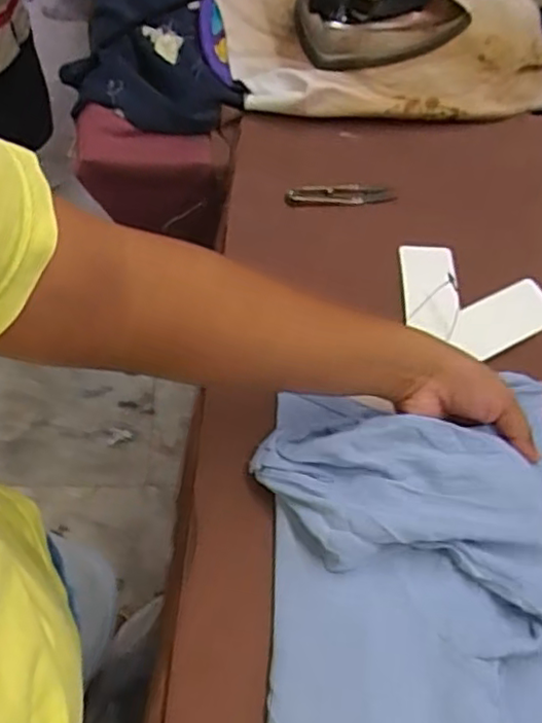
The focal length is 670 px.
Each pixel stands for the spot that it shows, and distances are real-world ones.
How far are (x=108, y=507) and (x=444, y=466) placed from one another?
102.0cm

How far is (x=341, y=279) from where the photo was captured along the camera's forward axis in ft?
2.108

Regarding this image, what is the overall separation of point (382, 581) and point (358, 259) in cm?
30.7

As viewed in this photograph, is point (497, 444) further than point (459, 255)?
No

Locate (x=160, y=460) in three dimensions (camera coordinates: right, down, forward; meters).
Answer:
(-0.230, 0.207, 1.398)

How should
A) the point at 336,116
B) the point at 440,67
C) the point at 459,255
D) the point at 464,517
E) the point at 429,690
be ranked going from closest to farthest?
the point at 429,690 → the point at 464,517 → the point at 459,255 → the point at 336,116 → the point at 440,67

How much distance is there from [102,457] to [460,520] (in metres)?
1.074

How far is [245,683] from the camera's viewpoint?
1.381ft

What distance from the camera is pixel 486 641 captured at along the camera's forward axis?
0.412 meters

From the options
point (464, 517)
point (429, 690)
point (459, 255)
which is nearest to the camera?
point (429, 690)

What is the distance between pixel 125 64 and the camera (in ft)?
2.294

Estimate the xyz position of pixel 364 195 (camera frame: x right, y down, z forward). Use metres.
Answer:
(0.089, -0.157, 0.640)

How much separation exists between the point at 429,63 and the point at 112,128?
0.368m

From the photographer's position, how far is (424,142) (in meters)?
0.680

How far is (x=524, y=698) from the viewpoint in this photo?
404mm

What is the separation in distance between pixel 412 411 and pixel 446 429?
0.085 ft

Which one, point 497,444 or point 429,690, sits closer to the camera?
point 429,690

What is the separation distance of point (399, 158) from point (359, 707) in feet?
1.593

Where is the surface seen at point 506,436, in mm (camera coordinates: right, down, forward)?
(164, 52, 471)

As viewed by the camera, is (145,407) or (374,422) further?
(145,407)

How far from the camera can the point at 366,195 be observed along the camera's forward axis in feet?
2.104

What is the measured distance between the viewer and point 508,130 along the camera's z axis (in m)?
0.710

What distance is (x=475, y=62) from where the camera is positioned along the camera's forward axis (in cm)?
81.0
